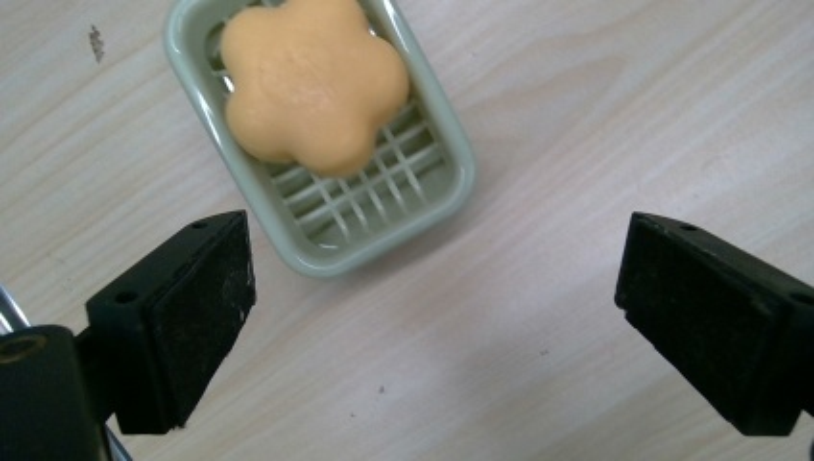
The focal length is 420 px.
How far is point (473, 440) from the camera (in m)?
0.199
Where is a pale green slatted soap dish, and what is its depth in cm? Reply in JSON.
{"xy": [335, 221], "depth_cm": 17.8}
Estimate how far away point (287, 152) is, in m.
0.145
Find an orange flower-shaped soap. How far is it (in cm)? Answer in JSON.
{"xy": [321, 81], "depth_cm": 13.7}
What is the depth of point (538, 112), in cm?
18.3
